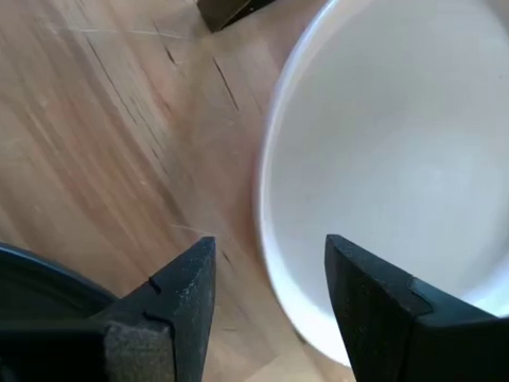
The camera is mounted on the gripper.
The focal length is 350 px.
Prompt: Shift the hand to face the white plate at (x=416, y=163): how much over and up or down? Reply in plain English.
Response: Jog 7.3 centimetres to the right and 1.1 centimetres up.

Prompt: How far in front of the tool tip does the white plate at (x=416, y=163) sit along the gripper's axis, ignoring sideways offset? Reply in plain English.
Response: 6.1 centimetres more.

